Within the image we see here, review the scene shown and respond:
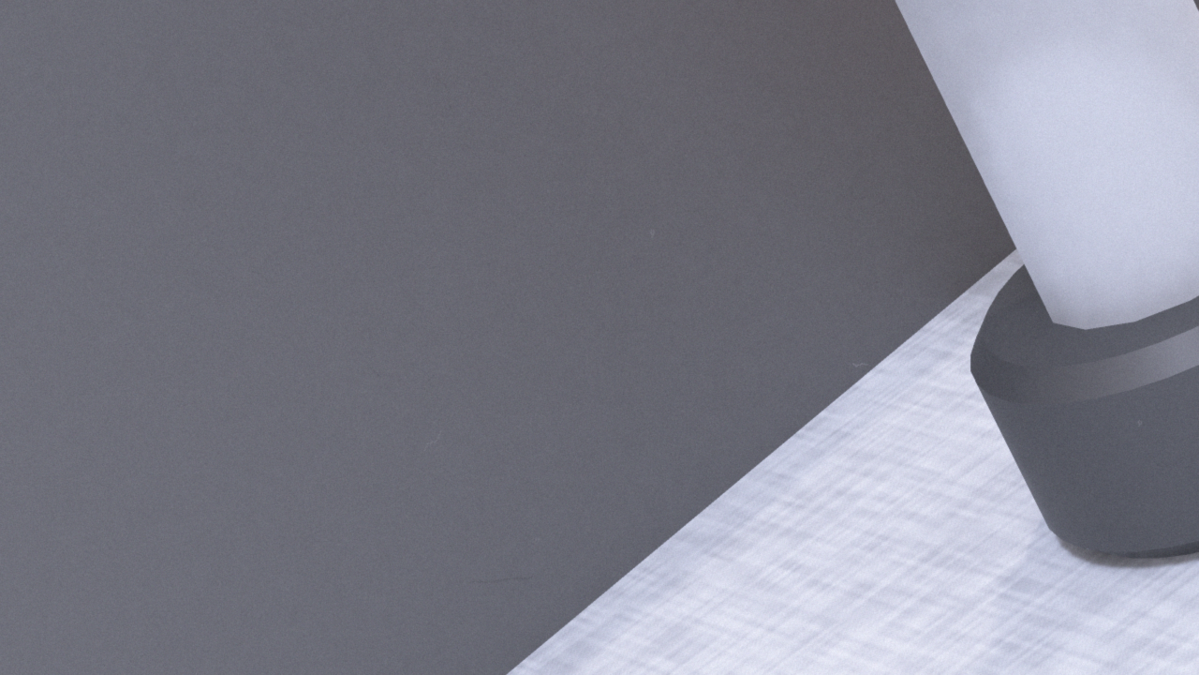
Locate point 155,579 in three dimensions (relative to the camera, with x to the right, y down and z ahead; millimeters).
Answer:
(-71, 38, 804)

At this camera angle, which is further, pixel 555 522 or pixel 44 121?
pixel 555 522

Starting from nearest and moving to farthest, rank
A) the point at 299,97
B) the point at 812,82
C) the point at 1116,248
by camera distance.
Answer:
the point at 1116,248 → the point at 299,97 → the point at 812,82

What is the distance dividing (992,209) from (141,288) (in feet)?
0.570

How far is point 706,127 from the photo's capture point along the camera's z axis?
863mm

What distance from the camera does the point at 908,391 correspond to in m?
0.869

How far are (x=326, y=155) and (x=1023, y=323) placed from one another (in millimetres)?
120

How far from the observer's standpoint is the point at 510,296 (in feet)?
2.760

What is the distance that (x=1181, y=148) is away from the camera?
0.750 metres

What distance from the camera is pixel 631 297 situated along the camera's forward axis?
855 mm

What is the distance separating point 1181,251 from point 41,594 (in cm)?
18.6

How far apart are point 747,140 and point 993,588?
0.379 feet

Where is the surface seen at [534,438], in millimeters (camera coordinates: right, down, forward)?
(-11, 17, 845)

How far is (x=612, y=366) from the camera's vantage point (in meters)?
0.853

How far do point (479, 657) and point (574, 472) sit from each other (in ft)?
0.117

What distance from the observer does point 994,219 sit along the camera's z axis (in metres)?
0.900

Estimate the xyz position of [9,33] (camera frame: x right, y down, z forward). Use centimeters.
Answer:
(-9.2, -4.7, 78.6)

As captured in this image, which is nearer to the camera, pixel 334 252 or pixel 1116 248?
pixel 1116 248

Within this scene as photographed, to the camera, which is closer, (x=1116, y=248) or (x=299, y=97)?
(x=1116, y=248)

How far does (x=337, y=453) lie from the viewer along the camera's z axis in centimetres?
82.3

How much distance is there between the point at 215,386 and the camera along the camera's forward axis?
80.9cm

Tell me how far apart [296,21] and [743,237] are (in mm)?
97

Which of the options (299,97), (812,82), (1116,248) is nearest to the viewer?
(1116,248)
